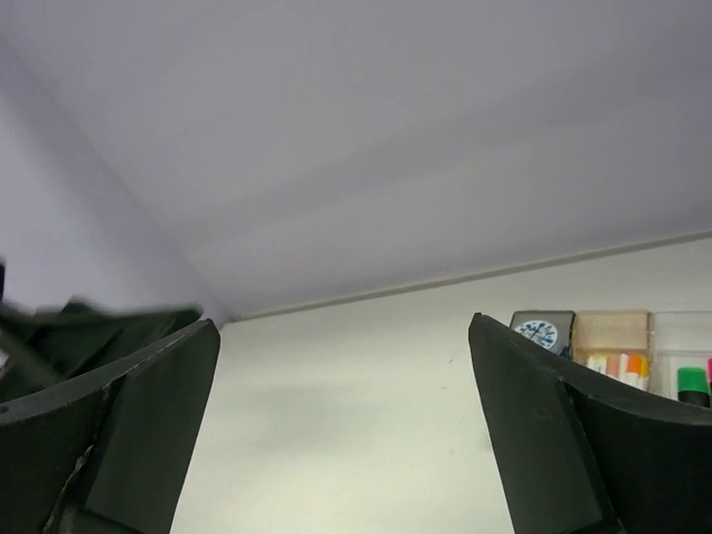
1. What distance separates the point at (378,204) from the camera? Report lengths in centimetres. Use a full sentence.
The image puts the point at (378,204) at a depth of 80.8 cm.
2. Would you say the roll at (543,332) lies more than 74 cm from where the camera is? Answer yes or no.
no
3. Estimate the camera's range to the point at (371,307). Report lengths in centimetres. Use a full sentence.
In this image, the depth of the point at (371,307) is roughly 88.8 cm.
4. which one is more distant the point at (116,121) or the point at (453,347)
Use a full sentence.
Checking the point at (116,121) against the point at (453,347), the farther from the camera turns out to be the point at (116,121).
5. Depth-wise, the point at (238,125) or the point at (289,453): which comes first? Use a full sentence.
Of the point at (238,125) and the point at (289,453), the lower depth value goes to the point at (289,453).
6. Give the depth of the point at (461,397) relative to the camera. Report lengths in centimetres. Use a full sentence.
Judging by eye, the point at (461,397) is 61.0 cm from the camera.
